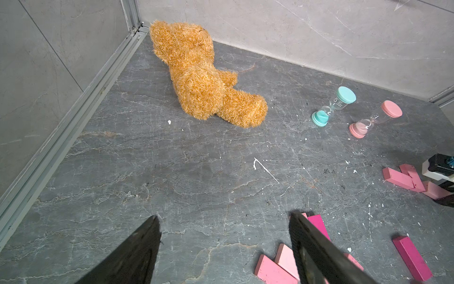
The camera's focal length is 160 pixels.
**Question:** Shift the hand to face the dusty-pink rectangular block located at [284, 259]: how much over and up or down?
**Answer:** 9.4 centimetres to the right, then 19.4 centimetres down

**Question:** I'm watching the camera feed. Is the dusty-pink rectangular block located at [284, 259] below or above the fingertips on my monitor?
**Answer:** below

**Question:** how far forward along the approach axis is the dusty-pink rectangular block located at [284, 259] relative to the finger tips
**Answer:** 8.2 centimetres

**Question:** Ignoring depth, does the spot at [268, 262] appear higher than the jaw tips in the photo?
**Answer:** no

